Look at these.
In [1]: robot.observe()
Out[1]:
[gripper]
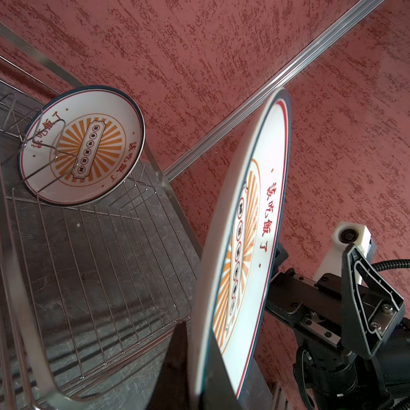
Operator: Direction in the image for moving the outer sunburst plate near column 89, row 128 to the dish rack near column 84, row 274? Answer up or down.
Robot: down
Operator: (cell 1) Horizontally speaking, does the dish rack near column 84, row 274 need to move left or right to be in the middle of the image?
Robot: right
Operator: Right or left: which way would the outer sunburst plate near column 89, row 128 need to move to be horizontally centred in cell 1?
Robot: right
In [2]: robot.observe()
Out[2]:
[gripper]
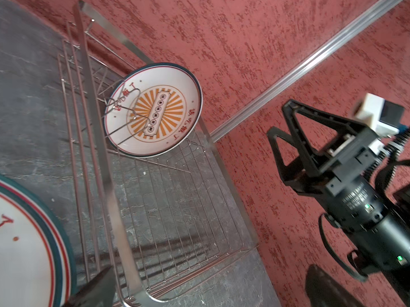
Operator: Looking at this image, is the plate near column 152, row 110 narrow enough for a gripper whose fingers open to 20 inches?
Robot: yep
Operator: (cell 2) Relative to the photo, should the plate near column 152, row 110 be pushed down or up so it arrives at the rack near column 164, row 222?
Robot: down
